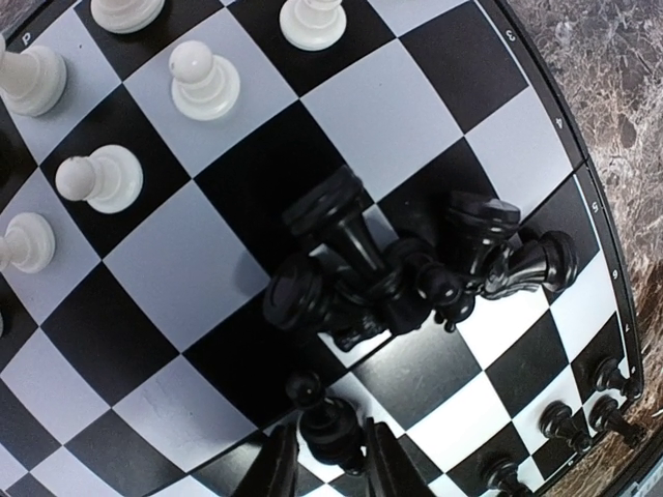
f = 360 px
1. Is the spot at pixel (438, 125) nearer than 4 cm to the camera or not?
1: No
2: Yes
1
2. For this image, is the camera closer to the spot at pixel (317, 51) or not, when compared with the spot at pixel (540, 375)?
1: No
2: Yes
2
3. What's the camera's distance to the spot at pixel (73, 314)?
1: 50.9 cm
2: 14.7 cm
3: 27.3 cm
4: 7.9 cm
4
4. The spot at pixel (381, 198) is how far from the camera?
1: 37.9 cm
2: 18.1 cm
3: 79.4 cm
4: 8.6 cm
4
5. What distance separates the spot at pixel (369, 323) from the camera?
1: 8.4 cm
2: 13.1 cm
1
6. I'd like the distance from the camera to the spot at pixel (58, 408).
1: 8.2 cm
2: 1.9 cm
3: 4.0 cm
1
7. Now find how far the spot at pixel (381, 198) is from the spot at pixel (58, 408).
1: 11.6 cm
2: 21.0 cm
1
